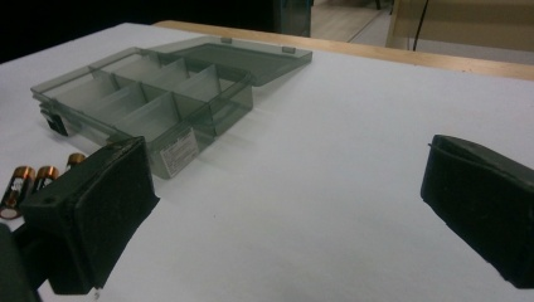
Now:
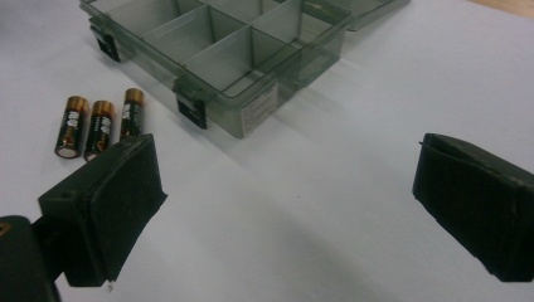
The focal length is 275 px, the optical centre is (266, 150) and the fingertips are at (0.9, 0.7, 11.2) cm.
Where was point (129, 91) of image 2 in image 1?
[72, 156]
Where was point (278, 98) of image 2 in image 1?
[198, 143]
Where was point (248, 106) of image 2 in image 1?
[167, 149]
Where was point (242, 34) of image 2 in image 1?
[165, 99]
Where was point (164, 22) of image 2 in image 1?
[102, 98]
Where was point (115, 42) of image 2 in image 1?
[62, 120]
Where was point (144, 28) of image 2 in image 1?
[87, 105]
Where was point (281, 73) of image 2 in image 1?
[194, 122]
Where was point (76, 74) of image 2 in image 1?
[26, 151]
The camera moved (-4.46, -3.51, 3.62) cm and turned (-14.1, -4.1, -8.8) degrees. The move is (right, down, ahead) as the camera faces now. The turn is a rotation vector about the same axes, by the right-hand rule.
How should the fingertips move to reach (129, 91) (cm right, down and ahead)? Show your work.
Same point in image 1: (72, 156)
Lens distortion: small
With the camera's turn undone = (72, 156) rotated by (14.1, 4.1, 8.8) degrees = (100, 60)
Shift in y = 60 - 91 = -31 px
Pixels from centre = 60 - 150 = -90 px
Depth = (focal length · move down - pixels from centre · move ahead) / shift = (275 · (-3.51) - (-90) · 3.62) / (-31) = (-965.25 - (-325.8)) / (-31) = -639.45 / (-31) = 20.6 cm
Right of the camera ≈ -10.4 cm
Down from the camera ≈ -4.5 cm
From the fingertips = (right, down, depth) - fingertips = (-10.4, -4.5, 20.6) - (0.9, 0.7, 11.2) = (-11.3, -5.2, 9.4) cm
Would closing now pinch that exact spot? no
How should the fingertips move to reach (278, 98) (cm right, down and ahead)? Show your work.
Same point in image 1: (198, 143)
Lens distortion: small
With the camera's turn undone = (198, 143) rotated by (14.1, 4.1, 8.8) degrees = (223, 65)
Shift in x = 223 - 278 = -55 px
Pixels from centre = 223 - 266 = -43 px
Depth = (focal length · move right - pixels from centre · move ahead) / shift = (275 · (-4.46) - (-43) · 3.62) / (-55) = (-1226.5 - (-155.66)) / (-55) = -1070.84 / (-55) = 19.5 cm
Right of the camera = (x - centre x) · depth / focal length = (278 - 266) · 19.5 / 275 = 0.9 cm
Down from the camera = (y - centre y) · depth / focal length = (98 - 150) · 19.5 / 275 = -3.7 cm
From the fingertips = (right, down, depth) - fingertips = (0.9, -3.7, 19.5) - (0.9, 0.7, 11.2) = (0.0, -4.4, 8.3) cm
Would closing now pinch that exact spot? no
